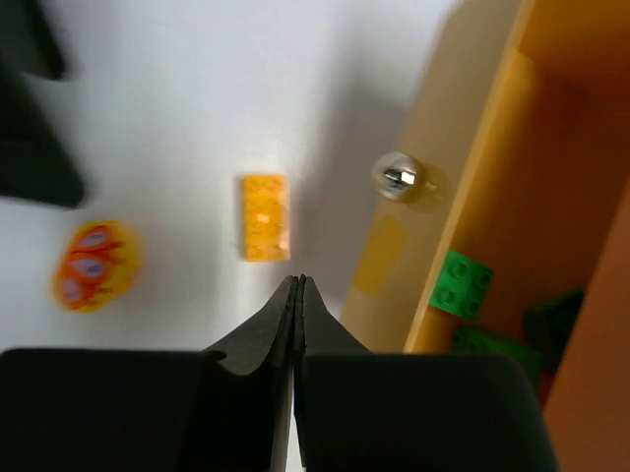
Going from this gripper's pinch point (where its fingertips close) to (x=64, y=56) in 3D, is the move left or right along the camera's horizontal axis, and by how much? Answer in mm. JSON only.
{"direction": "left", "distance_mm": 115}

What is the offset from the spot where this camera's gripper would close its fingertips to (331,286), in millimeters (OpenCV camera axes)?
(19, 20, 168)

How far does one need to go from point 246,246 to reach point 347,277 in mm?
90

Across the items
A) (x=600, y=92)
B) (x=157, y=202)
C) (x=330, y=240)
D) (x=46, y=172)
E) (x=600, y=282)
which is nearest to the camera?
(x=46, y=172)

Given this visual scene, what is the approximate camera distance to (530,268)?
0.739 ft

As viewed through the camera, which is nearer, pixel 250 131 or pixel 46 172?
pixel 46 172

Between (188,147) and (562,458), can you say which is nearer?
(562,458)

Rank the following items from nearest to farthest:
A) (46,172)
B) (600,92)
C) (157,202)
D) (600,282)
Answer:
(46,172)
(600,282)
(600,92)
(157,202)

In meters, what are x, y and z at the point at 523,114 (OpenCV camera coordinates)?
(0.121, -0.074, 0.222)

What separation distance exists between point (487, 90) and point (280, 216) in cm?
17.2

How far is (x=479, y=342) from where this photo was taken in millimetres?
202

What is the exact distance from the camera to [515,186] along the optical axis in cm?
22.5

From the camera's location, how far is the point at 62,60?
185 mm

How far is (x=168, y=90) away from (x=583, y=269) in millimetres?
295

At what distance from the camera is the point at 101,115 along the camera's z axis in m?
0.273

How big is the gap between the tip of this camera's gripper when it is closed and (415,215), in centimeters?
6.0

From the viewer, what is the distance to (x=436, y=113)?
0.584ft

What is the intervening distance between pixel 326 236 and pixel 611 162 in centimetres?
19.1

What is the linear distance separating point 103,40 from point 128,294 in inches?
7.19

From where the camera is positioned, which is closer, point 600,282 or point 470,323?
point 600,282

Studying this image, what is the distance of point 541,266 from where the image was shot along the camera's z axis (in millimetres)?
225

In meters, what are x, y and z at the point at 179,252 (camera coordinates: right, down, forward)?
(-0.103, 0.008, 0.291)

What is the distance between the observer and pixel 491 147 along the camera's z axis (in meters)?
0.221

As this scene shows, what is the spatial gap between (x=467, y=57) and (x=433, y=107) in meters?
0.025

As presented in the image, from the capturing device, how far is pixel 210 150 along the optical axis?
0.290 metres

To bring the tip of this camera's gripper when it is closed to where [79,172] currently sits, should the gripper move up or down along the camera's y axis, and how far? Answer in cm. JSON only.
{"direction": "up", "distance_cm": 4.2}

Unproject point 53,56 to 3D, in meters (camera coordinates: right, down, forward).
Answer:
(-0.125, -0.089, 0.182)
